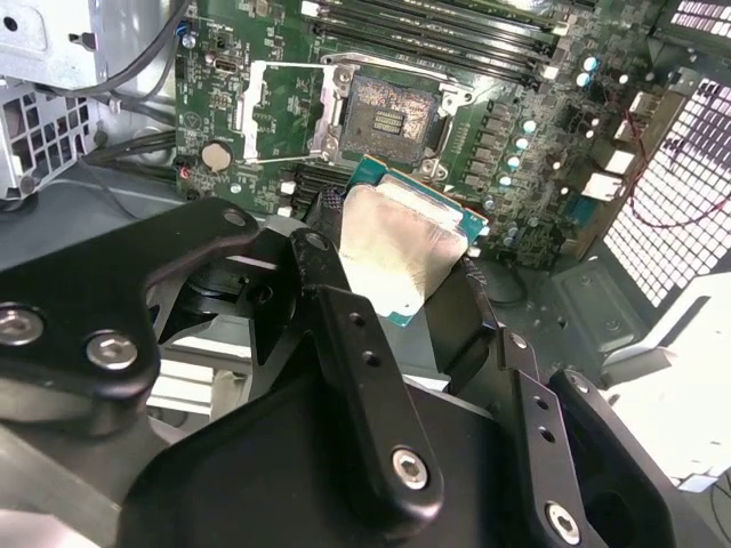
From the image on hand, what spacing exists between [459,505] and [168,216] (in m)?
0.075

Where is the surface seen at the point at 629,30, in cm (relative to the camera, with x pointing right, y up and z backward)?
(16.2, 14.7, -27.2)

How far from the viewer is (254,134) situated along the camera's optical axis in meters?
0.271

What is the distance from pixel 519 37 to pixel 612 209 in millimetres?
131

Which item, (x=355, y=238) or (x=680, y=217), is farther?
(x=680, y=217)

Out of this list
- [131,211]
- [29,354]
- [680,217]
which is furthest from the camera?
[131,211]

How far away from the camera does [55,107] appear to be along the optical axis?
278 mm

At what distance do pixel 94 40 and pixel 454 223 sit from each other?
0.193 meters

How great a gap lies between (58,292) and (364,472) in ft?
0.168

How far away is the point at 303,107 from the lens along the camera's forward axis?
305 mm

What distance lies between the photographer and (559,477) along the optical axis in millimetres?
74

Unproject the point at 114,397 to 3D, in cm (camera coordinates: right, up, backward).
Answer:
(-3.2, -1.6, -5.8)

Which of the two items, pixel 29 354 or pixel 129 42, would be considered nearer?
pixel 29 354

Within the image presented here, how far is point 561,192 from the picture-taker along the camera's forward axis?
0.333 metres

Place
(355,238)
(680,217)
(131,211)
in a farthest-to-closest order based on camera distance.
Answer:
(131,211) → (680,217) → (355,238)

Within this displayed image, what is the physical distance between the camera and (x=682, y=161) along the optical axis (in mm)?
257

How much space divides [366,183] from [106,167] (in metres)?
0.283

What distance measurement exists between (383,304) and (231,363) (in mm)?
117

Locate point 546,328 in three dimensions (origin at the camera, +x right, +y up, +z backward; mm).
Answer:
(125, -38, -308)

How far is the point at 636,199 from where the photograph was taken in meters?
0.289

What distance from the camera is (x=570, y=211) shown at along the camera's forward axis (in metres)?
0.342

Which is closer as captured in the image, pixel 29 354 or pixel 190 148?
pixel 29 354

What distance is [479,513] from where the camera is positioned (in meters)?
0.069
